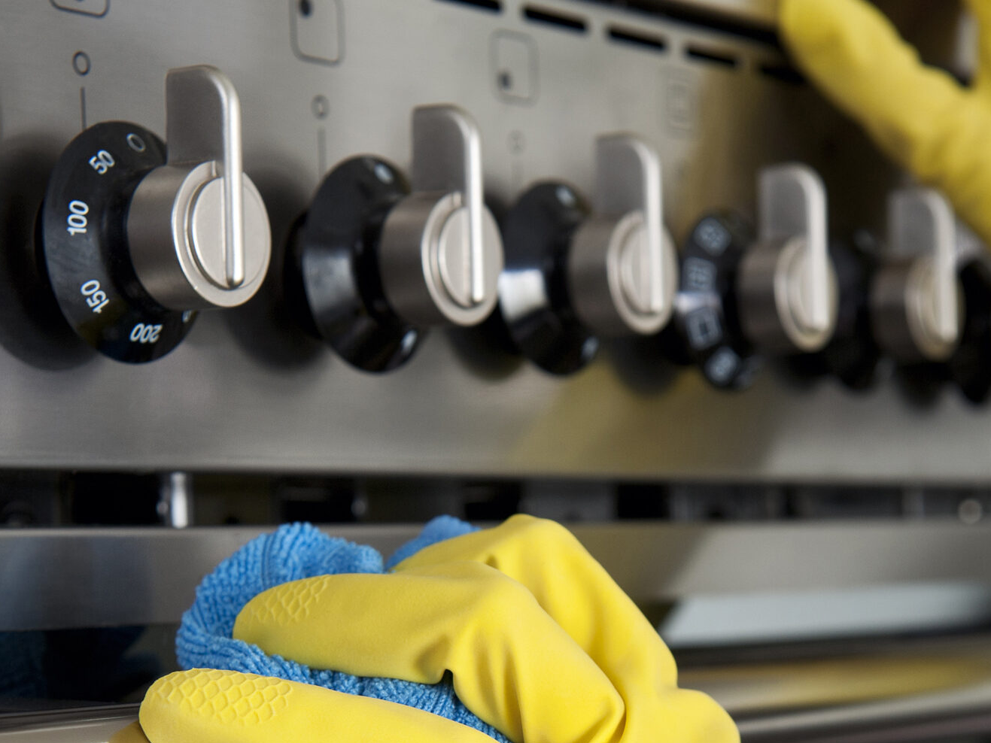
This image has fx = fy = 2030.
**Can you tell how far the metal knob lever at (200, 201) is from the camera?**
0.435 m

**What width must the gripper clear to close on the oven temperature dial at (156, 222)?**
0.051 m

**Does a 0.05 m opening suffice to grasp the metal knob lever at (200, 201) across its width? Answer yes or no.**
yes

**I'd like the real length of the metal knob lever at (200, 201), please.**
0.052 m

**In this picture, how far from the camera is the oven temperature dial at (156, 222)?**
0.435 m

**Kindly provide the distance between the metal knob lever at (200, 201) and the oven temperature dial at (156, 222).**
0.010 m

